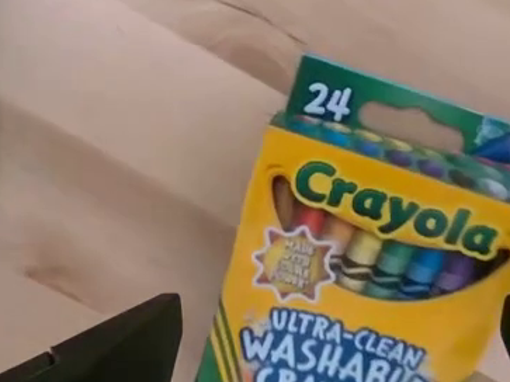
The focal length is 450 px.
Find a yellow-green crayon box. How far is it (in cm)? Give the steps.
Position in the image: (394, 228)
Endpoints: (235, 247), (494, 332)
Span in pixels = √((494 − 235)² + (332 − 247)²) = 273 px
True span ≈ 6.6 cm
Distance = focal length × true span / span in pixels = 450 × 6.6 / 273 = 10.9 cm
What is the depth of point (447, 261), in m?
0.104
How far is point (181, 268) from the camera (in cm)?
14.2
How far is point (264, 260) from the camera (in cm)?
10.7
